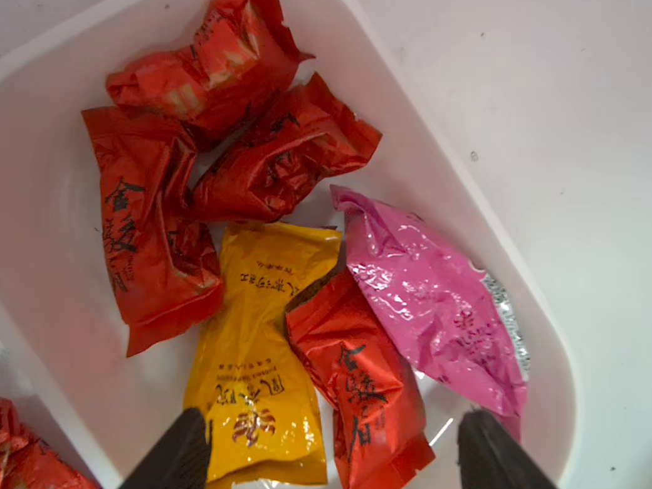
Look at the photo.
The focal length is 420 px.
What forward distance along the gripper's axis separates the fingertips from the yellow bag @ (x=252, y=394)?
The approach depth from the fingertips to the yellow bag @ (x=252, y=394) is about 4.7 centimetres.
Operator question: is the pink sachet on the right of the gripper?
yes
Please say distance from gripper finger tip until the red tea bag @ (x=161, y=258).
From the end effector fingertips to the red tea bag @ (x=161, y=258) it is 10.8 centimetres.
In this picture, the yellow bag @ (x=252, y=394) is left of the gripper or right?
With respect to the fingers, the yellow bag @ (x=252, y=394) is located on the left.
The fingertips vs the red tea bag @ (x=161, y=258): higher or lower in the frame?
In the frame, the fingertips appear lower than the red tea bag @ (x=161, y=258).
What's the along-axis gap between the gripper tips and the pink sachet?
Counting only the direction the gripper points, the pink sachet is ahead of the jaw tips by 8.6 centimetres.
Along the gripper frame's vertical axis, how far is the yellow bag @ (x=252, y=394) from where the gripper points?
The up/down offset of the yellow bag @ (x=252, y=394) from the tool axis, in gripper coordinates, is 4.5 centimetres down.
